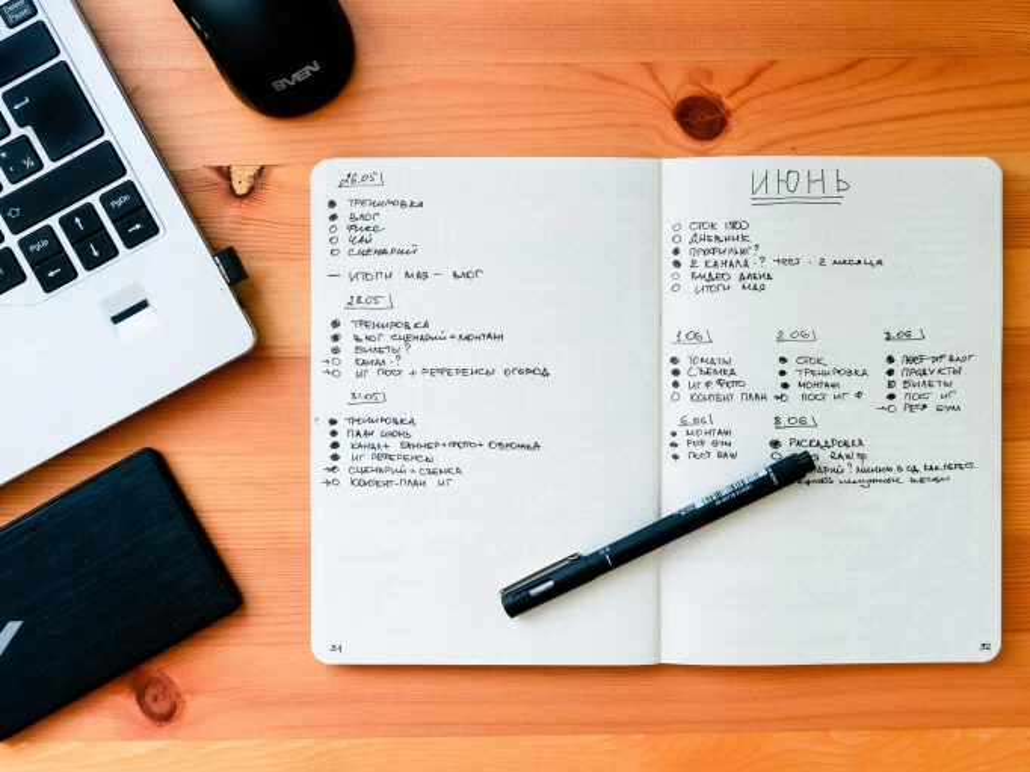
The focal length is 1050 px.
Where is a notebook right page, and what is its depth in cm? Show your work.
Pixel: (843, 389)
Endpoints: (829, 162), (838, 660)
Span in pixels = sqrt((838 - 829)^2 + (660 - 162)^2) = 498 px
Real span: about 20.8 cm
Distance = focal length * real span / span in pixels = 1050 * 20.8 / 498 = 43.9 cm
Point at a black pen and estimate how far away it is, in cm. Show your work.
Pixel: (653, 537)
Endpoints: (502, 606), (810, 461)
Span in pixels = sqrt((810 - 502)^2 + (606 - 461)^2) = 340 px
Real span: about 13.9 cm
Distance = focal length * real span / span in pixels = 1050 * 13.9 / 340 = 42.9 cm
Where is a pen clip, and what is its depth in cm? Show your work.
Pixel: (541, 573)
Endpoints: (502, 592), (580, 553)
Span in pixels = sqrt((580 - 502)^2 + (592 - 553)^2) = 87 px
Real span: about 3.6 cm
Distance = focal length * real span / span in pixels = 1050 * 3.6 / 87 = 43.4 cm
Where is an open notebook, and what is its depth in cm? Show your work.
Pixel: (656, 405)
Endpoints: (317, 405), (1000, 405)
Span in pixels = 1000 - 317 = 683 px
Real span: about 28.5 cm
Distance = focal length * real span / span in pixels = 1050 * 28.5 / 683 = 43.8 cm
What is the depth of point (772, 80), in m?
0.439
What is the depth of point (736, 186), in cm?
43.5
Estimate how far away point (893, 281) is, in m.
0.438
